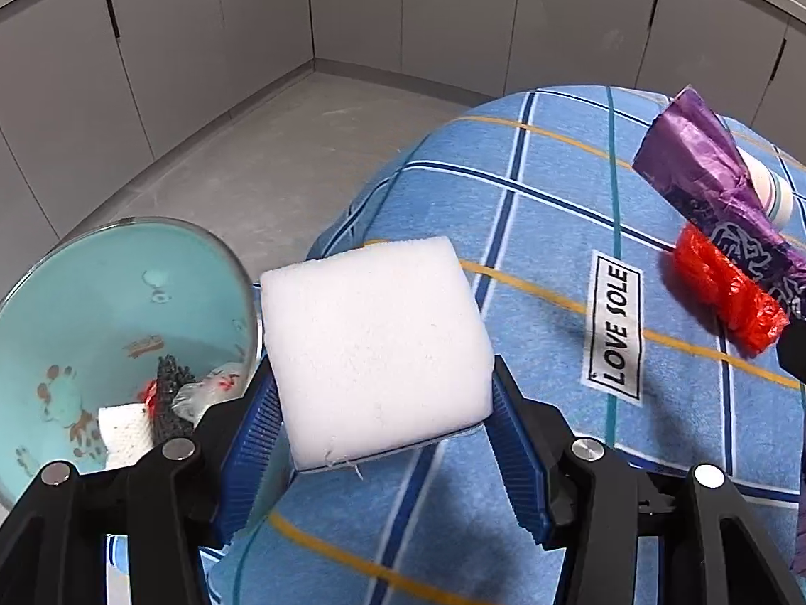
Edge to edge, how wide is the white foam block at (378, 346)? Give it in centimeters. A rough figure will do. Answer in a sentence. Side to side, the width of the white foam block at (378, 346) is about 5 cm.
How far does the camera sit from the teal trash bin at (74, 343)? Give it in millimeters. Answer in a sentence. The z-distance from the camera to the teal trash bin at (74, 343) is 296 mm.
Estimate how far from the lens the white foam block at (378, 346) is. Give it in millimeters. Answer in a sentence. The distance between the lens and the white foam block at (378, 346) is 105 mm.
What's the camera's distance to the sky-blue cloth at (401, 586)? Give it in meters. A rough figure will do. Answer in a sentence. From where the picture was taken, the sky-blue cloth at (401, 586) is about 0.13 m away.
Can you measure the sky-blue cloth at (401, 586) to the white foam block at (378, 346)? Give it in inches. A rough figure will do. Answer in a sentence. Measured in 3D, the distance from the sky-blue cloth at (401, 586) to the white foam block at (378, 346) is 4 in.
